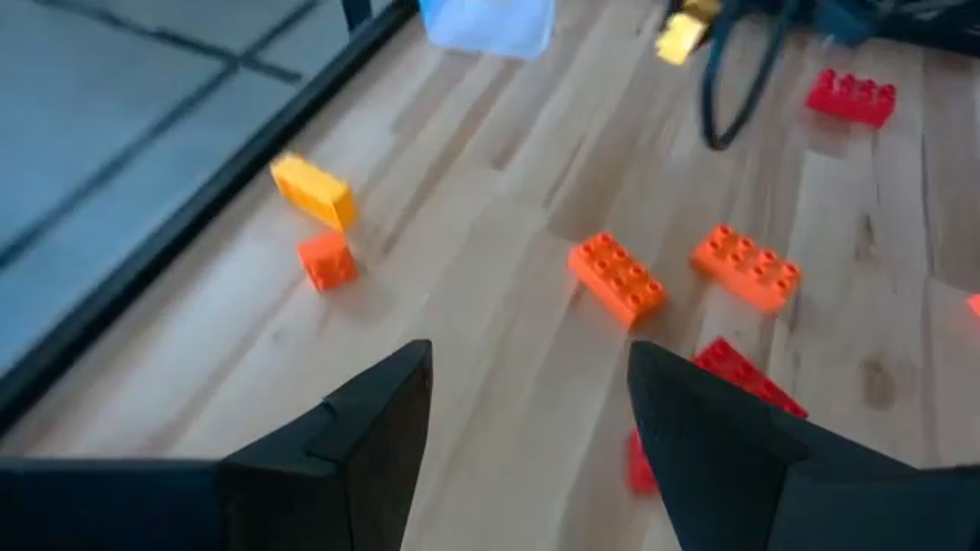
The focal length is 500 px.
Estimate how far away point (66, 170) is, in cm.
163.5
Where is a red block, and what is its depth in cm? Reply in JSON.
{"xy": [849, 98], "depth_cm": 42.8}
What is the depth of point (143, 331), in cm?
33.4
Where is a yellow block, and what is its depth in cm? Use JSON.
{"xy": [311, 189], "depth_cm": 36.1}
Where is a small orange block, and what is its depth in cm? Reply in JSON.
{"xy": [614, 276], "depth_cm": 33.0}
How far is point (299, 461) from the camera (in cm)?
5.8
